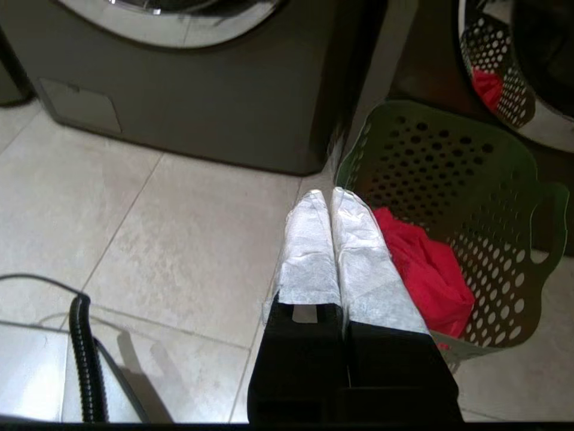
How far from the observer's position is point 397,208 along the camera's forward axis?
818 millimetres

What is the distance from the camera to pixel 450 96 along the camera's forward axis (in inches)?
24.01

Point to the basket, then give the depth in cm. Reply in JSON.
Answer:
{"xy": [481, 198], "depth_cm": 69.6}

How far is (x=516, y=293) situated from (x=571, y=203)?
34.3cm

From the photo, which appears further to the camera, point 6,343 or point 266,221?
point 266,221

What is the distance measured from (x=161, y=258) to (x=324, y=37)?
0.507m

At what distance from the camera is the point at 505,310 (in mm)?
521

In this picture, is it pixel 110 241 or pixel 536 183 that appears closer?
pixel 536 183

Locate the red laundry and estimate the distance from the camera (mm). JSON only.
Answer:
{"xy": [427, 270], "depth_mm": 593}

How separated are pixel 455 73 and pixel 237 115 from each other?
409mm

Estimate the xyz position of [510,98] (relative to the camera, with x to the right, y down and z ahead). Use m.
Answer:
(0.338, -0.177, 0.573)

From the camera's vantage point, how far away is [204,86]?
734mm

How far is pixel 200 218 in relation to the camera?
83.4 centimetres

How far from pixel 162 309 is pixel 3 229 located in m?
0.370

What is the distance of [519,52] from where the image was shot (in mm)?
522

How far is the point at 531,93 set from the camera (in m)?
0.558

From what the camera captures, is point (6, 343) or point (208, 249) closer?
point (6, 343)

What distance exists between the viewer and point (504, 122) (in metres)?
0.608

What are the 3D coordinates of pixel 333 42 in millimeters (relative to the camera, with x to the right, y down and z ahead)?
(77, -281, 626)
